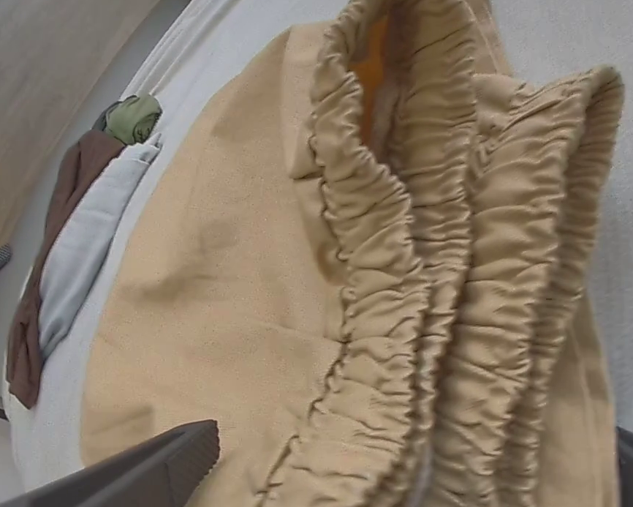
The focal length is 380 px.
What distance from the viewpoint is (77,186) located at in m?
0.529

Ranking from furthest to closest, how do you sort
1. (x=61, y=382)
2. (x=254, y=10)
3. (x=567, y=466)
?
(x=254, y=10), (x=61, y=382), (x=567, y=466)

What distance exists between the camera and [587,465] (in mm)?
60

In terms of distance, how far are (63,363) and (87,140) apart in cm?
32.8

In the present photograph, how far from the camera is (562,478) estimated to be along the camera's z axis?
0.202 ft

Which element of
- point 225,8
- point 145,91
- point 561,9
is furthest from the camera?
point 145,91

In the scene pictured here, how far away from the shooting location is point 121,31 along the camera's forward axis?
3.206 feet

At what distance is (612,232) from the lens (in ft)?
0.254

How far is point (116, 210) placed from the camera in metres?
0.421

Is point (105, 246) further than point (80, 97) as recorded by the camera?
No

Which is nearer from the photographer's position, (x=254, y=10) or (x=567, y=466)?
(x=567, y=466)

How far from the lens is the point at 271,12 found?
1.214 ft

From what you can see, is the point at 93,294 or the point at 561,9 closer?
the point at 561,9

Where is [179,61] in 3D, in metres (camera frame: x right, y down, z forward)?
(-0.240, -0.316, 0.591)

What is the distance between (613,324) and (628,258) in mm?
17

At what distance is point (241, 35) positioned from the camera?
0.408 metres

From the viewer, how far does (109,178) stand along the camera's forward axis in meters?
0.436

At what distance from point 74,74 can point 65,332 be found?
81.8 centimetres

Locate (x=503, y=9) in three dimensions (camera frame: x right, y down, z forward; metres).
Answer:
(0.078, -0.107, 0.132)

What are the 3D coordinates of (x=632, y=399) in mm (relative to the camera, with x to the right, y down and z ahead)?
(67, 33, 61)

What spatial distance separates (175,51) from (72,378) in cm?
61.5

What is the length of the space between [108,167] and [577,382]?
20.30 inches
